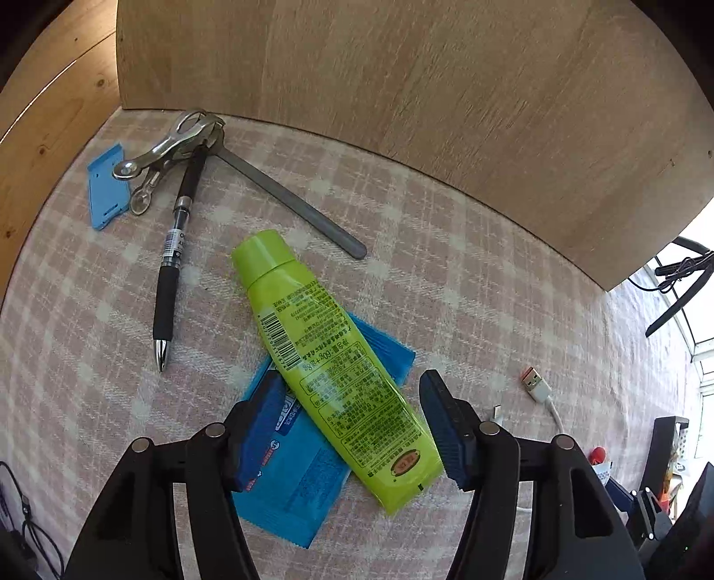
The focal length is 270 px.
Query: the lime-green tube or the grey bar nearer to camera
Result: The lime-green tube is the nearer one.
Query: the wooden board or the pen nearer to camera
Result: The pen is the nearer one.
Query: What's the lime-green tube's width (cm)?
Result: Just about 3.7 cm.
